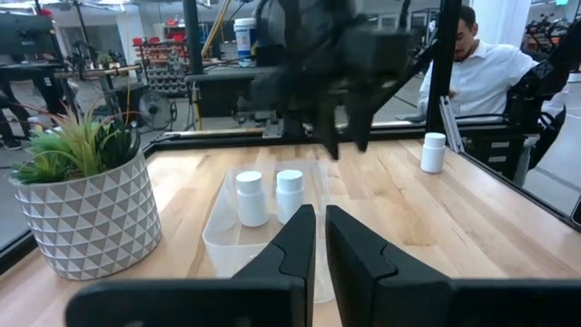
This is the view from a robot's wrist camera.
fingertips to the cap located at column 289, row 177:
300 millimeters
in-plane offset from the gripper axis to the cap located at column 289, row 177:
left by 17 millimeters, then down by 99 millimeters
